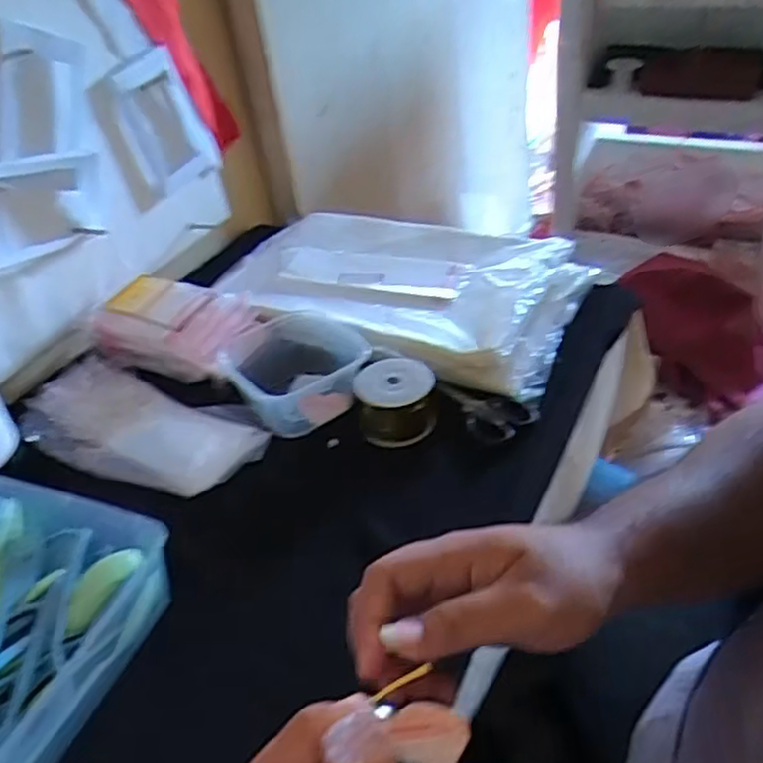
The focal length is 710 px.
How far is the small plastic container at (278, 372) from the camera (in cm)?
68.3
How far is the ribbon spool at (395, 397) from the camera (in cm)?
64.6
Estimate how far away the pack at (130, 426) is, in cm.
67.2
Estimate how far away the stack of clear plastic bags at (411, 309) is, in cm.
80.5
